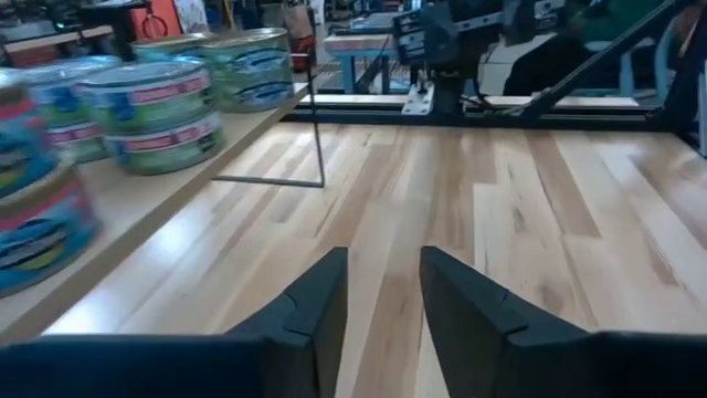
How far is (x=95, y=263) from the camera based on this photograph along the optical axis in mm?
181

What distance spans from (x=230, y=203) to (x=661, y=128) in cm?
69.1

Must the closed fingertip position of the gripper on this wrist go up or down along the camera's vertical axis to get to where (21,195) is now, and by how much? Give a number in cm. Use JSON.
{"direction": "up", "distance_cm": 2.2}

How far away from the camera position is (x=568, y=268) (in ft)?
1.138

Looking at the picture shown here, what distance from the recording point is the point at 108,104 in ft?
0.735

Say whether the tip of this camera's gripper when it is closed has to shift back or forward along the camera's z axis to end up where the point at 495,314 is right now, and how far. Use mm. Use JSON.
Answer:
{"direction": "back", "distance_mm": 44}

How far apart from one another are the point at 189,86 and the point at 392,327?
0.798ft

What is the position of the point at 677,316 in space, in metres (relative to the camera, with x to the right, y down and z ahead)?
(0.265, 0.094, 0.292)

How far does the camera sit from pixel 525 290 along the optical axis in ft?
1.077

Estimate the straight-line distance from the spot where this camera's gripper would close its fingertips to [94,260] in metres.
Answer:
0.160

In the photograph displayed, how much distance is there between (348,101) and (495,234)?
1.641ft

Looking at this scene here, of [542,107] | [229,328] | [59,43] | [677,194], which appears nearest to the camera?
[229,328]

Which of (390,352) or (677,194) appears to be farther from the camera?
(677,194)

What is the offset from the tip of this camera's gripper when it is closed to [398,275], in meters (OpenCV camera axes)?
(0.032, 0.054, 0.246)

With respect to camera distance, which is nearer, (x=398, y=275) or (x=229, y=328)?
(x=229, y=328)

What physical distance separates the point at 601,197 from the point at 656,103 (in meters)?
0.292

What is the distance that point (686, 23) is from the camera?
52.1 cm

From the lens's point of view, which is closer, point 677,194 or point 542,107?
point 677,194

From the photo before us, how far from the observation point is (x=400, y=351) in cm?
28.5

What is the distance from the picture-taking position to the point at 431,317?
0.096 metres

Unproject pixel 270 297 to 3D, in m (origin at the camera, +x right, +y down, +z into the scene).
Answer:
(-0.082, 0.092, 0.343)

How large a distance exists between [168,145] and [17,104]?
0.096 meters

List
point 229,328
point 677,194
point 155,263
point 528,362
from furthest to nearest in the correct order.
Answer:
1. point 677,194
2. point 155,263
3. point 229,328
4. point 528,362

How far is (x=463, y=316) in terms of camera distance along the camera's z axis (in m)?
0.075

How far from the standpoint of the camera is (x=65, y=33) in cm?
302.1

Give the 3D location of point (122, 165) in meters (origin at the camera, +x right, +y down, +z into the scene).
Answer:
(-0.165, -0.026, 0.251)
